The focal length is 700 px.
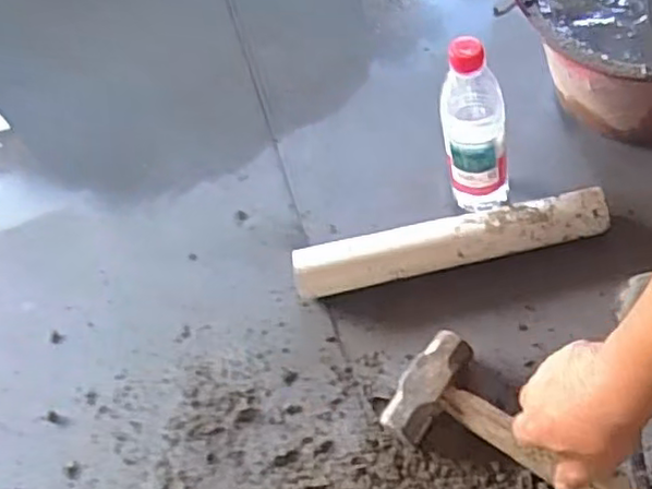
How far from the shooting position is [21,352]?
818 mm

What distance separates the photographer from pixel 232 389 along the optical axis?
2.415 feet

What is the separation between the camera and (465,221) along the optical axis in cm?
72.0

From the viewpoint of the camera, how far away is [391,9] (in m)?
1.004

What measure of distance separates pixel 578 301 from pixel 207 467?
38.0 cm

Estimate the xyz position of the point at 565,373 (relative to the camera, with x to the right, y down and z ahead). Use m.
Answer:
(0.179, 0.097, 0.512)

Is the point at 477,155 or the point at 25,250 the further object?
the point at 25,250

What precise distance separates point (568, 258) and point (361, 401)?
0.256 meters

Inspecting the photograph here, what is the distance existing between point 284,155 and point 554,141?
13.08 inches

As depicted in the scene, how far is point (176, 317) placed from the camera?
802 mm

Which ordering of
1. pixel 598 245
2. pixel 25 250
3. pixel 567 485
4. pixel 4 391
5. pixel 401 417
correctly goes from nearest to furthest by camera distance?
pixel 567 485, pixel 401 417, pixel 598 245, pixel 4 391, pixel 25 250

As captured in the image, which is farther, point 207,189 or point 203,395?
point 207,189

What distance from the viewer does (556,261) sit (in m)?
0.724

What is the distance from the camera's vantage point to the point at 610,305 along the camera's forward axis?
68.2 centimetres

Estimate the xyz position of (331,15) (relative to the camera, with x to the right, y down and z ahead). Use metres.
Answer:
(0.013, -0.335, 1.029)

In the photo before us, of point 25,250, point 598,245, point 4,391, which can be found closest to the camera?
point 598,245

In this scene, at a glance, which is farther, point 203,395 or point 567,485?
point 203,395

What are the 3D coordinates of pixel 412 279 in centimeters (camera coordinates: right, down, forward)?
(9.4, 3.6, 74.2)

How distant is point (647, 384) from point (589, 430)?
73 mm

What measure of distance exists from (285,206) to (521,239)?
0.935 ft

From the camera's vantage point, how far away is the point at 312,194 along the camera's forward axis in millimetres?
851

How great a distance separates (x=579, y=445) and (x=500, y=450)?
0.150m

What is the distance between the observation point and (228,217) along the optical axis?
0.859 meters
